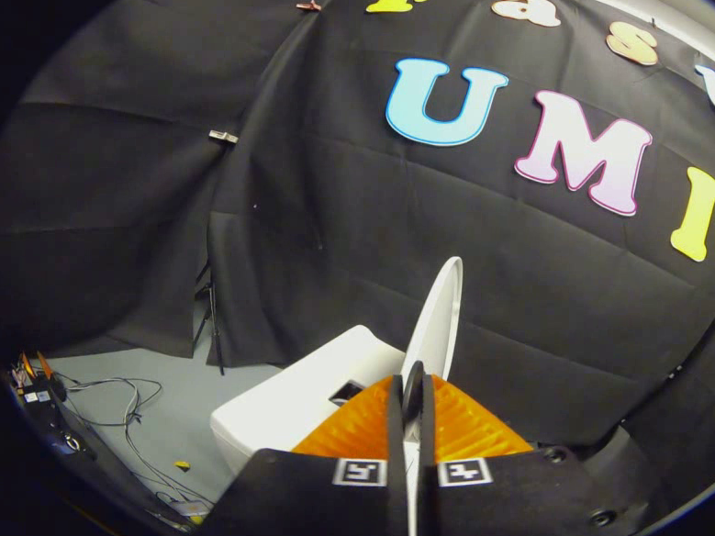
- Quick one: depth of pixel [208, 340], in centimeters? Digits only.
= 126.8
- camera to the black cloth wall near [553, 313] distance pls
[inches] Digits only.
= 24.5
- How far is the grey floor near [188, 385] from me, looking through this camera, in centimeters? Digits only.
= 105.5
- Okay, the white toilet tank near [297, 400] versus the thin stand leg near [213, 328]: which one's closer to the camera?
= white toilet tank
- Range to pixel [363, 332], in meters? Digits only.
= 0.531
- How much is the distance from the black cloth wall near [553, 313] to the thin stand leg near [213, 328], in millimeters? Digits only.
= 1235
